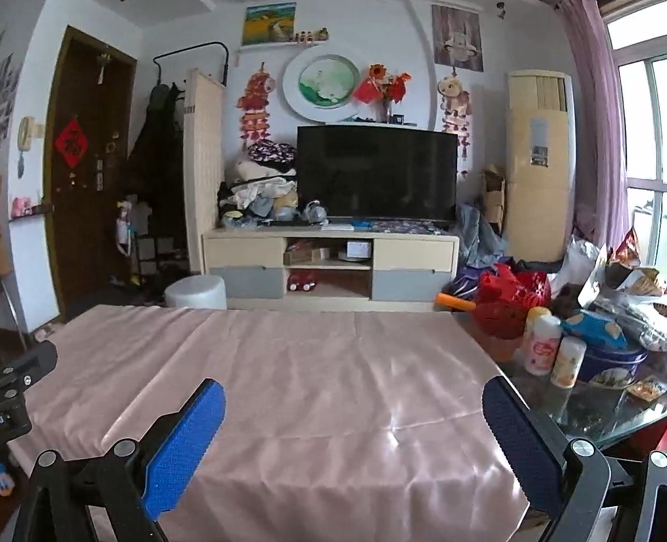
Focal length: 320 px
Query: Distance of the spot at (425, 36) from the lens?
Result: 186.5cm
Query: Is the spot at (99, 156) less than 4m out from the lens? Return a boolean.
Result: True
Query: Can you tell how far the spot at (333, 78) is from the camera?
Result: 200.2cm
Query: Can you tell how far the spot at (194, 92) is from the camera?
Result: 148.9cm
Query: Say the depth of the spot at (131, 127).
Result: 206.4cm
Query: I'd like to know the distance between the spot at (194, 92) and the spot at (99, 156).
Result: 125.4cm
